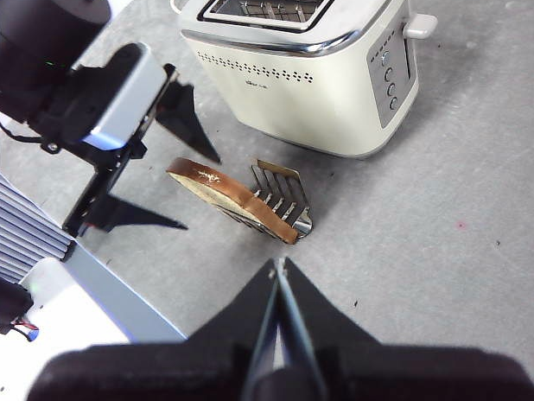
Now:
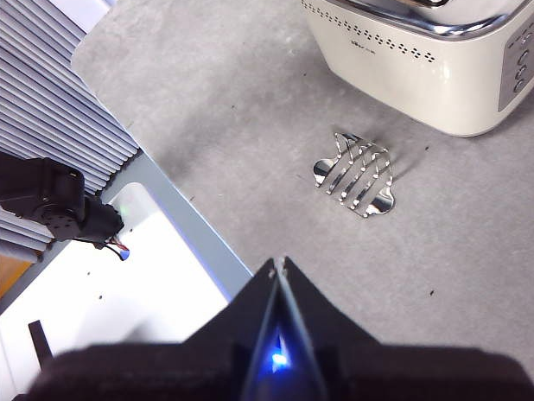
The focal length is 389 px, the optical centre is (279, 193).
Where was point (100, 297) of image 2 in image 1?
[2, 389]
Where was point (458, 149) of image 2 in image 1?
[358, 170]
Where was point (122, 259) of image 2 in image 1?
[30, 340]
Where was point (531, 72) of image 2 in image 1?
[402, 91]
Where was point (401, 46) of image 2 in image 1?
[284, 72]
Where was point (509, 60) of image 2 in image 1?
[375, 75]
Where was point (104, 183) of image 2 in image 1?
hidden
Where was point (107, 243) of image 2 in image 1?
[14, 325]
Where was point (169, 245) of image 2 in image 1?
[84, 315]
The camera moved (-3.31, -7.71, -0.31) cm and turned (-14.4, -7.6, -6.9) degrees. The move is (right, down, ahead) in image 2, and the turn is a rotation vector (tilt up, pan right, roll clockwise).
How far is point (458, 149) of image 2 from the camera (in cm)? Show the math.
In image 1: (358, 170)
Lens distortion: small
Without the rotation = (358, 170) rotated by (14.4, 7.6, 6.9) degrees = (427, 79)
Shift in y = 79 − 149 = -70 px
Pixels from centre = 79 − 193 = -114 px
Depth = (focal length × move down − pixels from centre × move ahead) / shift = (389 × (-7.71) − (-114) × (-0.31)) / (-70) = (-2999.19 − 35.34) / (-70) = -3034.53 / (-70) = 43.4 cm
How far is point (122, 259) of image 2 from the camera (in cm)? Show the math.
In image 1: (30, 340)
Lens distortion: small
Without the rotation = (30, 340) rotated by (14.4, 7.6, 6.9) degrees = (99, 206)
Shift in y = 206 − 259 = -53 px
Pixels from centre = 206 − 193 = 13 px
Depth = (focal length × move down − pixels from centre × move ahead) / shift = (389 × (-7.71) − 13 × (-0.31)) / (-53) = (-2999.19 − (-4.03)) / (-53) = -2995.16 / (-53) = 56.5 cm
